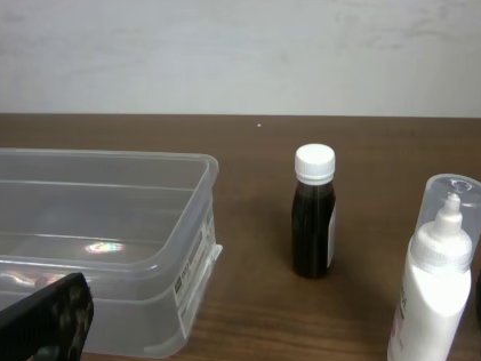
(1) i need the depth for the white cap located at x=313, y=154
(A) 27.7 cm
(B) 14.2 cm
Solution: A
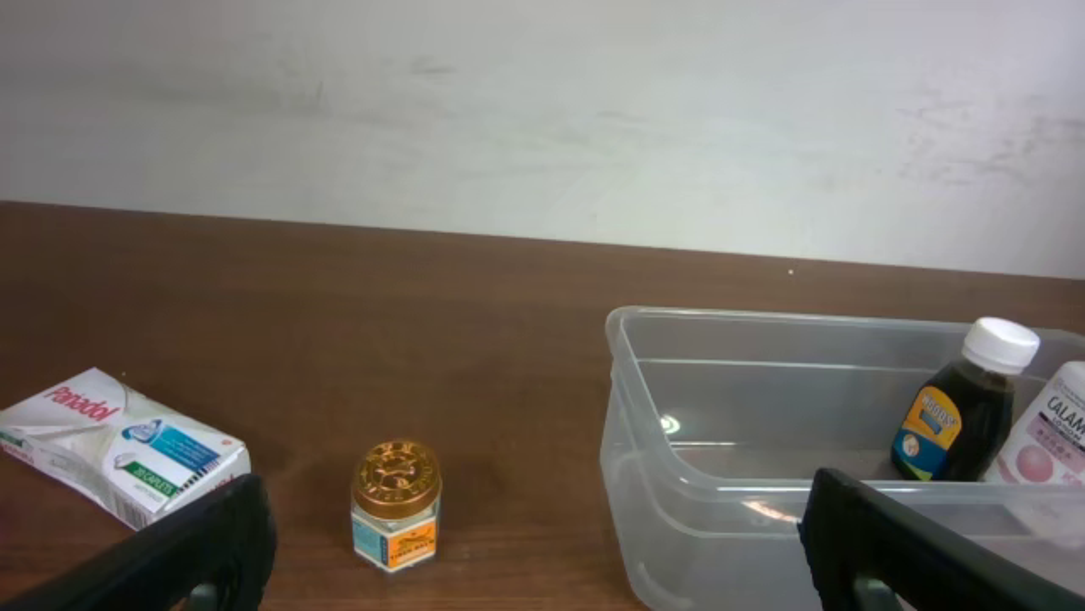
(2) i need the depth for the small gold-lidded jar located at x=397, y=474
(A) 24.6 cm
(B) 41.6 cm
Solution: A
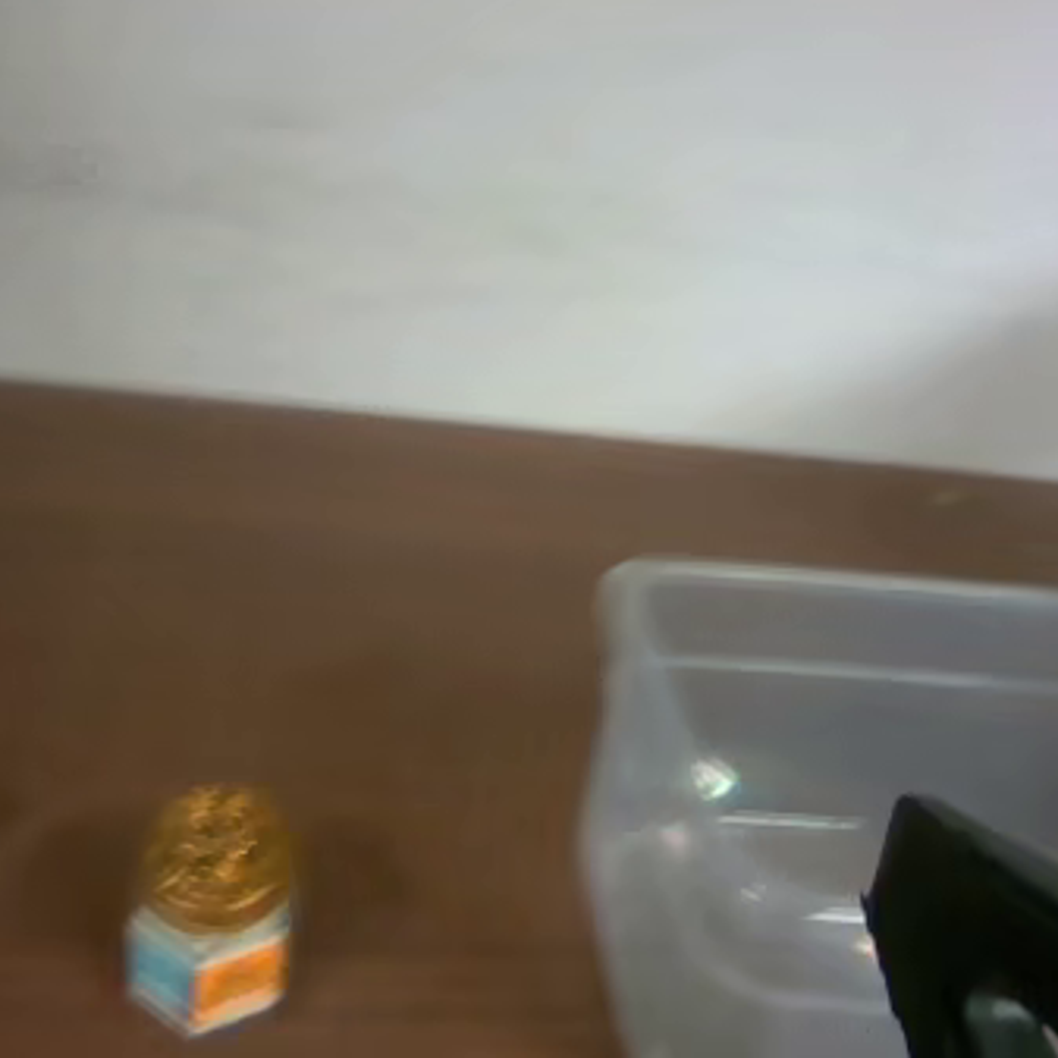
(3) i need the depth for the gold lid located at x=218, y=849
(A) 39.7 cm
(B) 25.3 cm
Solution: B
